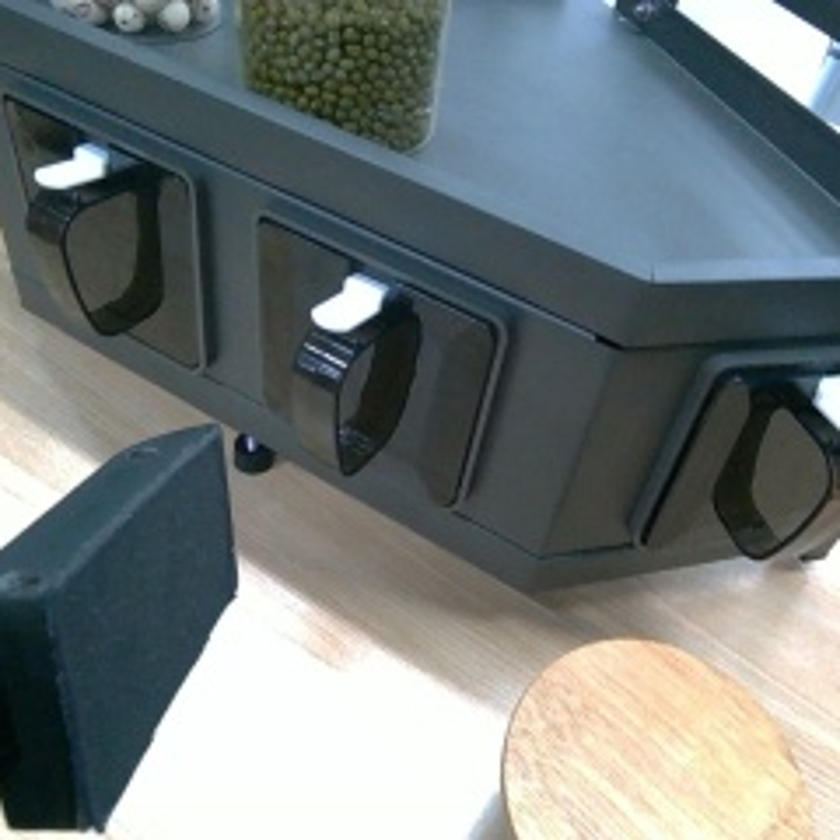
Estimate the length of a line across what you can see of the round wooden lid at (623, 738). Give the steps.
Real size ≈ 6.4 cm
Edge pixels: (505, 738), (782, 738)
Size in the image = 782 - 505 = 277 px
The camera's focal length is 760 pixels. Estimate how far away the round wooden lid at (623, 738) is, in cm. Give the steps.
Depth = focal length × real size / size in the image = 760 × 6.4 / 277 = 17.6 cm
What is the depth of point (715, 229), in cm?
24.5
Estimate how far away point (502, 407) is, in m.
0.220
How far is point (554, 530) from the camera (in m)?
0.242
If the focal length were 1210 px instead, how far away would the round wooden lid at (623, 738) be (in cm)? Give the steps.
Depth = focal length × real size / size in the image = 1210 × 6.4 / 277 = 28.0 cm
